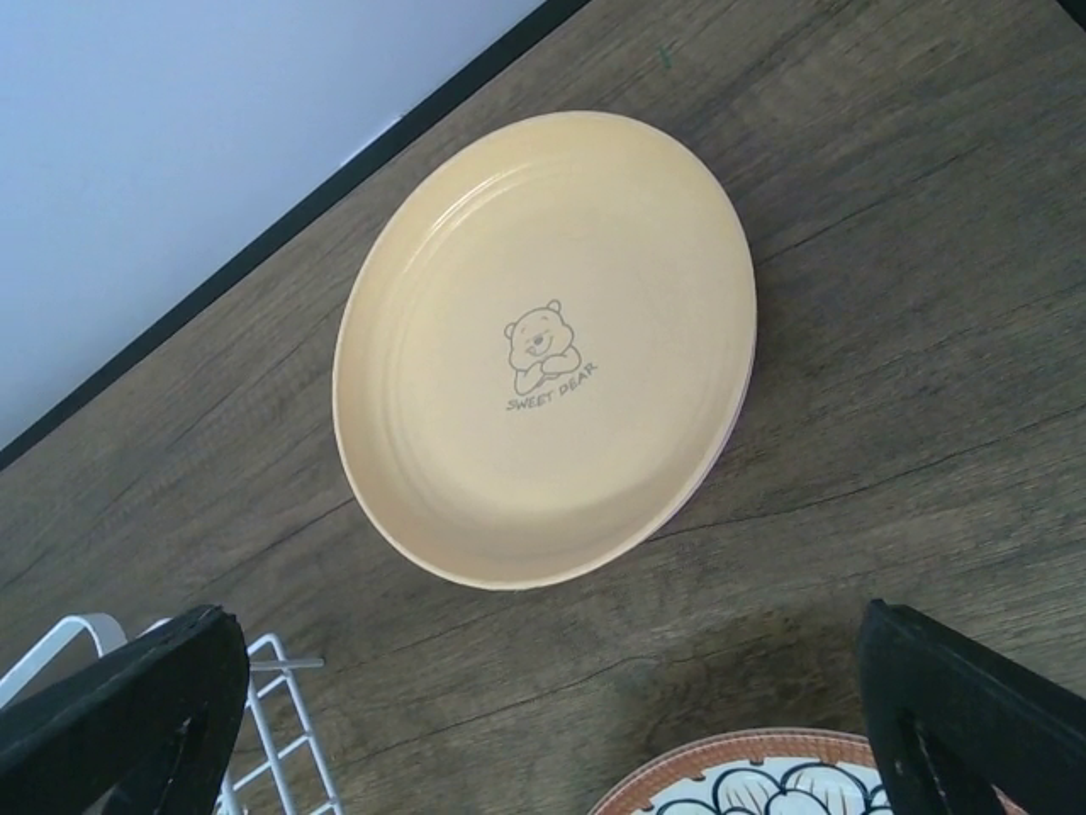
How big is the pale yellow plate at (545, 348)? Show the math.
Physical span ≈ 19.4 cm
Edge pixels: (436, 570), (656, 130)
Apparent span = √((656 − 436)² + (570 − 130)²) = 492 px
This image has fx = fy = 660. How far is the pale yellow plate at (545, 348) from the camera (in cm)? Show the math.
Depth = focal length × physical span / apparent span = 660 × 19.4 / 492 = 26.0 cm
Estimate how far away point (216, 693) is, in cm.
8.7
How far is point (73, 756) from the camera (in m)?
0.062
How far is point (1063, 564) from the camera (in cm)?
20.5
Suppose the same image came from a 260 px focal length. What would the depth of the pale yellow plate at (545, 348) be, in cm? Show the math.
Depth = focal length × physical span / apparent span = 260 × 19.4 / 492 = 10.3 cm
